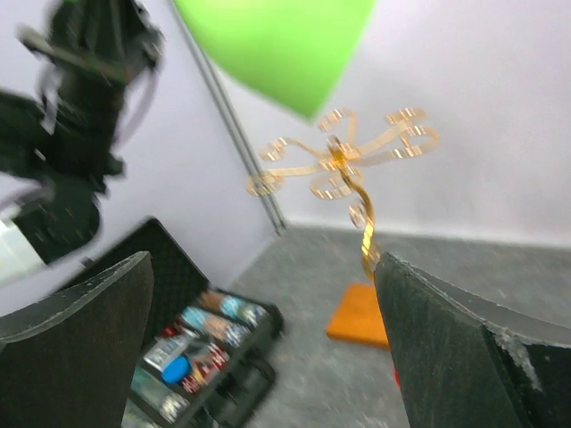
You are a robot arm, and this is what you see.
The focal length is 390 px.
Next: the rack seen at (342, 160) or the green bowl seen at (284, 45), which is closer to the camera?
The green bowl
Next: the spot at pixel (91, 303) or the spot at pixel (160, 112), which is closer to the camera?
The spot at pixel (91, 303)
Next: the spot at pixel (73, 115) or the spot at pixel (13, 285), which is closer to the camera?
The spot at pixel (73, 115)
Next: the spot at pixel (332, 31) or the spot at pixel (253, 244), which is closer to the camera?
The spot at pixel (332, 31)
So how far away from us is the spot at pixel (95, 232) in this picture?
35.6 cm
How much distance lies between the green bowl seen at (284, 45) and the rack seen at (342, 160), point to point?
31.4 cm
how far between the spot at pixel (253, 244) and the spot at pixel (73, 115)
79.4 cm
